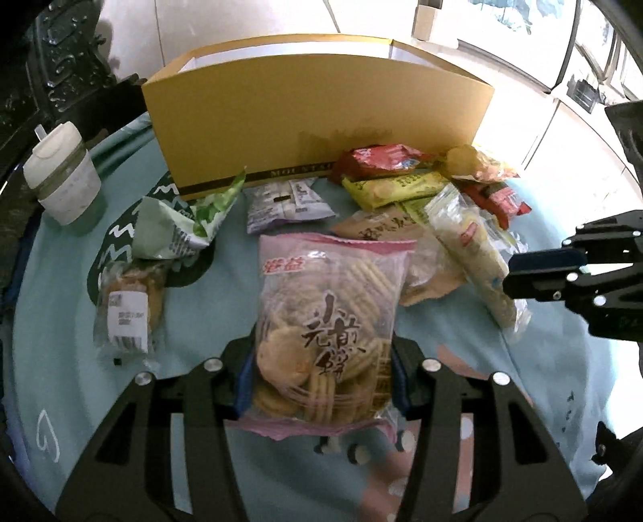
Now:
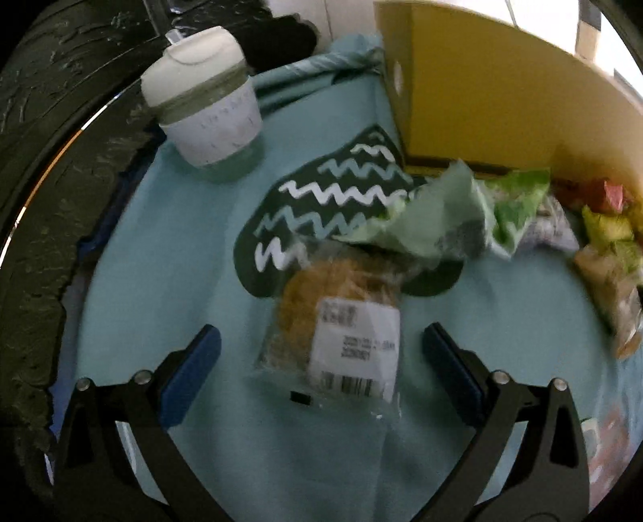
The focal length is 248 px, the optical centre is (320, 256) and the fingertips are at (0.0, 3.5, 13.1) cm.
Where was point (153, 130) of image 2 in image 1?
[36, 201]
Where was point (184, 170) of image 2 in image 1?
[59, 230]
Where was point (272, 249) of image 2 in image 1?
[103, 275]
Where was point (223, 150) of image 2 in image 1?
[76, 212]
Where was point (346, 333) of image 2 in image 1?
[119, 311]
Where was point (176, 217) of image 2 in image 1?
[56, 265]
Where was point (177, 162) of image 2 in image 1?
[54, 225]
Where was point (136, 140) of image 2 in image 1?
[26, 211]
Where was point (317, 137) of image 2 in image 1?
[137, 186]
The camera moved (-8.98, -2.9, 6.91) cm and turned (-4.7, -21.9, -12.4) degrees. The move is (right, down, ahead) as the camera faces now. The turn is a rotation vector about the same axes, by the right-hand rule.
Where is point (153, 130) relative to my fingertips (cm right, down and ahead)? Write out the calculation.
In image 1: (36, 201)
Lens distortion: too large to triangulate
Estimated depth ≈ 17.8 cm
Right of the camera ≈ -16.3 cm
Down from the camera ≈ -12.3 cm
From the fingertips = (right, down, depth) - fingertips = (-16.3, -12.3, 17.8) - (0.0, 3.5, 13.1) = (-16.3, -15.8, 4.7) cm
Is that point where the fingertips would close? no
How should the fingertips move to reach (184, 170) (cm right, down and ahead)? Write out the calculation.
In image 1: (59, 230)
Lens distortion: too large to triangulate
Estimated depth ≈ 19.7 cm
Right of the camera ≈ -12.7 cm
Down from the camera ≈ -8.0 cm
From the fingertips = (right, down, depth) - fingertips = (-12.7, -8.0, 19.7) - (0.0, 3.5, 13.1) = (-12.7, -11.5, 6.6) cm
Is that point where the fingertips would close? no
